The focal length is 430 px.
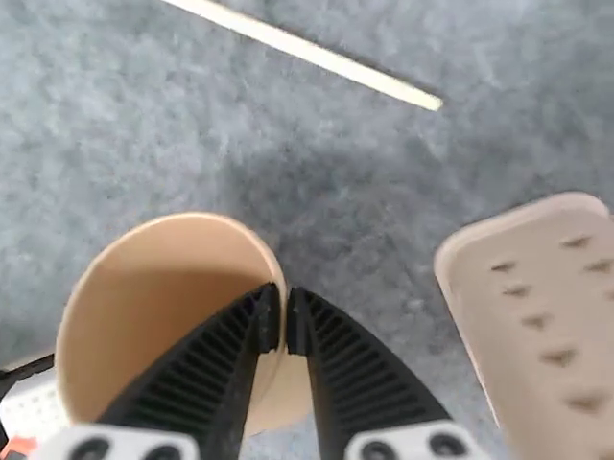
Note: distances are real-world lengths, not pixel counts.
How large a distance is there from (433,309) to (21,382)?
22.2 centimetres

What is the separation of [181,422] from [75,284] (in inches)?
6.35

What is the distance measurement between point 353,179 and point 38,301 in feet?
0.559

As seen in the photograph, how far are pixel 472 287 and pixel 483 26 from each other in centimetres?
9.6

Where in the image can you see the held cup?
(145, 307)

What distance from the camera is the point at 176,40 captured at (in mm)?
161

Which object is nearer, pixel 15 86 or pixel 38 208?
pixel 15 86

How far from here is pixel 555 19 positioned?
0.153 m

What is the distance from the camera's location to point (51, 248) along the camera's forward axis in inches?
8.08

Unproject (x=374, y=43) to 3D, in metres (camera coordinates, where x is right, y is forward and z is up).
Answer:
(0.021, 0.159, 0.069)

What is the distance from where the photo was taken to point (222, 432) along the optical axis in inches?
3.33

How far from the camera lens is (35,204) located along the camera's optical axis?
7.67 inches

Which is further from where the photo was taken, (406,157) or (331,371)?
(406,157)

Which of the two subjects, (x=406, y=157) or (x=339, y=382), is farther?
(x=406, y=157)

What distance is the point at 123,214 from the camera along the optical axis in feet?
0.641

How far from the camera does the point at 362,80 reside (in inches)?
6.35

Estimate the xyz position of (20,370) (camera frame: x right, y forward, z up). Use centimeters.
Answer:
(-16.6, 24.2, -7.8)

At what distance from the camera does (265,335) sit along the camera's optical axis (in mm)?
119
